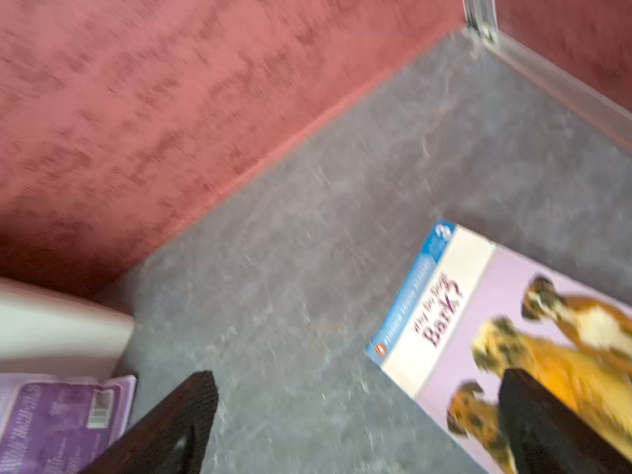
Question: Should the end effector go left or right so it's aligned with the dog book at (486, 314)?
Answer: The answer is right.

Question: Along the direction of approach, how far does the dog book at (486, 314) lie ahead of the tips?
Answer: I'd say 5.6 in.

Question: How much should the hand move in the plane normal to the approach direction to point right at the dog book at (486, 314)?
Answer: Move 4.6 in right and 4.1 in down.

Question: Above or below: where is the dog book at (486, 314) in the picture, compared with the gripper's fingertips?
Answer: The dog book at (486, 314) appears above the gripper's fingertips in the picture.

